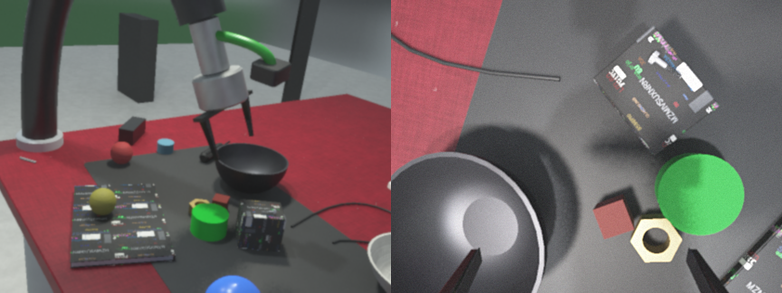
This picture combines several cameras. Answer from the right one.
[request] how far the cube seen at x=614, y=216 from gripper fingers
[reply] The distance from the fingertips to the cube seen at x=614, y=216 is 0.091m.
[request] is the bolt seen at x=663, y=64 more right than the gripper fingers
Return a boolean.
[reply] True
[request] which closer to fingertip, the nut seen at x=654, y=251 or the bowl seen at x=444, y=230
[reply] Out of the nut seen at x=654, y=251 and the bowl seen at x=444, y=230, the TCP is closer to the nut.
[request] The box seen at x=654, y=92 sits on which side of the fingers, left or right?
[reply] With the gripper as reference, the box seen at x=654, y=92 sits to the right.
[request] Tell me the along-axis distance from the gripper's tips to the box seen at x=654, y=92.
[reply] Along the gripper's pointing direction, the box seen at x=654, y=92 lies ahead of the fingertips by 0.075m.
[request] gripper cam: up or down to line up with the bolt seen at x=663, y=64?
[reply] In the gripper's camera frame, the direction toward the bolt seen at x=663, y=64 is up.
